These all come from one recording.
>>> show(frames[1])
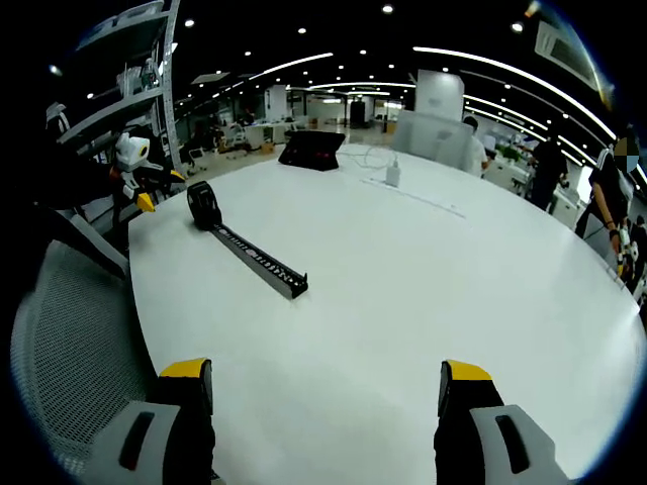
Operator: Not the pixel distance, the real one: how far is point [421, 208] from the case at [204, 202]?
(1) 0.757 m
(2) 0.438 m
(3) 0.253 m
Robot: 2
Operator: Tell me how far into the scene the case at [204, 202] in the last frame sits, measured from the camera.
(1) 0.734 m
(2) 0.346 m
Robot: 2
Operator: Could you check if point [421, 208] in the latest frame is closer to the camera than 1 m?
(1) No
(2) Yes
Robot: 2
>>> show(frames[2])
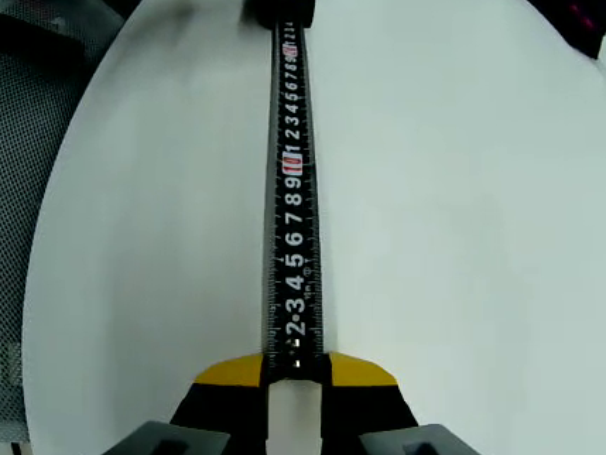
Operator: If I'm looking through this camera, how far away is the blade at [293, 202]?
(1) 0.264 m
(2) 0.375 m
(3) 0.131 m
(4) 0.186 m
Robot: 3
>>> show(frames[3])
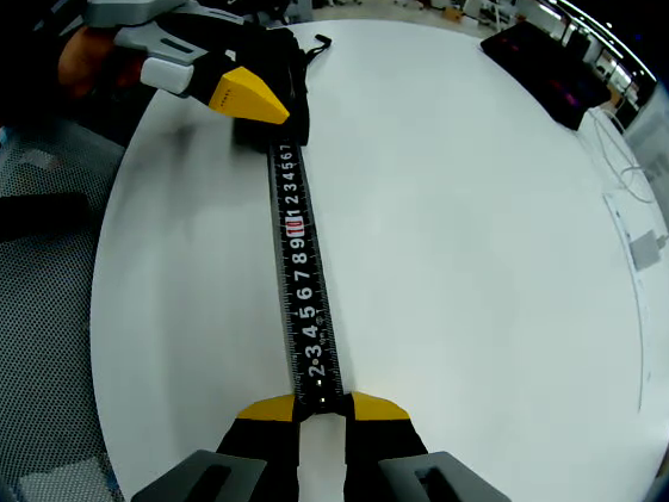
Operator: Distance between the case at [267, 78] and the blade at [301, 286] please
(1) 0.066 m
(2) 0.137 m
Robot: 2
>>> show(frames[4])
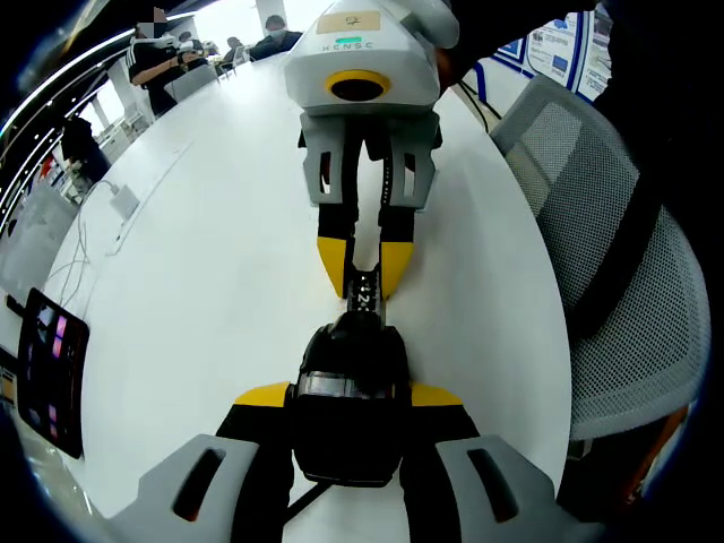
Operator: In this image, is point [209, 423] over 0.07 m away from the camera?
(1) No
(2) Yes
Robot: 2
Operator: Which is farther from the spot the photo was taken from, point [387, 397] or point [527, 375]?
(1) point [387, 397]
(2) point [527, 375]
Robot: 2
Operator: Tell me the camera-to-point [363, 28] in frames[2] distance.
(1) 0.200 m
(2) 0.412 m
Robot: 1
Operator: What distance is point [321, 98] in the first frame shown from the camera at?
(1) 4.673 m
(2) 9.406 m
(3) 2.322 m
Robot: 1
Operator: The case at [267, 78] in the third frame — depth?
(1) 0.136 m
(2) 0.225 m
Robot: 1
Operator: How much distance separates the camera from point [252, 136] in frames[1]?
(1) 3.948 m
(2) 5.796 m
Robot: 1
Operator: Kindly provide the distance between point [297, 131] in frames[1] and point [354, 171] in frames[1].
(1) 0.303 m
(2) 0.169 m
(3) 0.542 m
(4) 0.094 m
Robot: 1
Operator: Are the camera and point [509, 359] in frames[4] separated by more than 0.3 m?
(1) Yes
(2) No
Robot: 2
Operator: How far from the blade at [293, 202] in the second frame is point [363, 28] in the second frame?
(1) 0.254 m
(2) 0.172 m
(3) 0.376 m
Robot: 2
